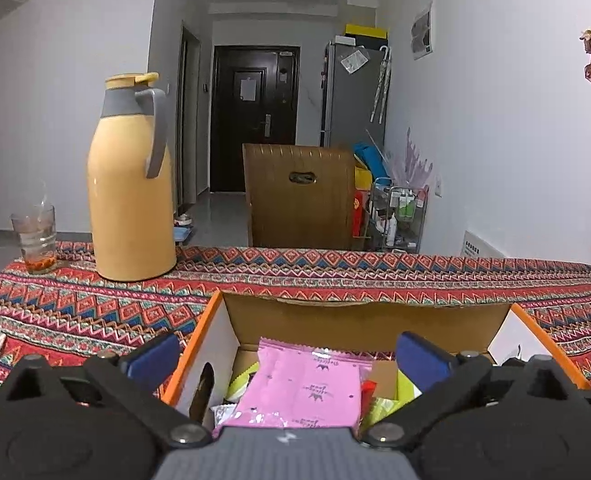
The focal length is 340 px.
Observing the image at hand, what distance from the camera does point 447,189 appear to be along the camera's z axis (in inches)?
67.09

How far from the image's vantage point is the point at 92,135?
2.33 m

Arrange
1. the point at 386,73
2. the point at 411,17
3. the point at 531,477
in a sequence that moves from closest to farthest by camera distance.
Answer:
the point at 531,477, the point at 411,17, the point at 386,73

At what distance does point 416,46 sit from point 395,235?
1.36m

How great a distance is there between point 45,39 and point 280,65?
305.7 cm

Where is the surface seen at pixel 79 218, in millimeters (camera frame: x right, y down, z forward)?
(-1878, -205, 2542)

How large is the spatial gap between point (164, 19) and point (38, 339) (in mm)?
2957

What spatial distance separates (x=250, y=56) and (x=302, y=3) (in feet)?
3.37

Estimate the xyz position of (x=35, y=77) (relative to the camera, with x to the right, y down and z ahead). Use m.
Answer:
(-2.273, -1.463, 2.087)

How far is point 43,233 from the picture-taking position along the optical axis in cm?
45.2

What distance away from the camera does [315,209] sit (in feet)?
3.73

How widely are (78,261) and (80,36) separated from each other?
268.5 cm

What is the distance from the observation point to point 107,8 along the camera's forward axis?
197.6 cm

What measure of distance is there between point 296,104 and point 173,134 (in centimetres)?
198.0

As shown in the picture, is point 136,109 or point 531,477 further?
point 136,109

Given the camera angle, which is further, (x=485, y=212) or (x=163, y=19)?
(x=163, y=19)

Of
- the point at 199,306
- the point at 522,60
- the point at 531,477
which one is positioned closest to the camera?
the point at 531,477

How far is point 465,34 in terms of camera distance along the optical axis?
136.3 cm

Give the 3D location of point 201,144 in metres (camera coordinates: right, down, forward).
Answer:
(-1.229, -1.272, 4.254)

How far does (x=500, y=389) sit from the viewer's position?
0.08 m

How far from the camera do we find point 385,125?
2864 mm

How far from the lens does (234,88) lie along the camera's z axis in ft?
14.19

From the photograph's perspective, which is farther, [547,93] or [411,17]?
[411,17]
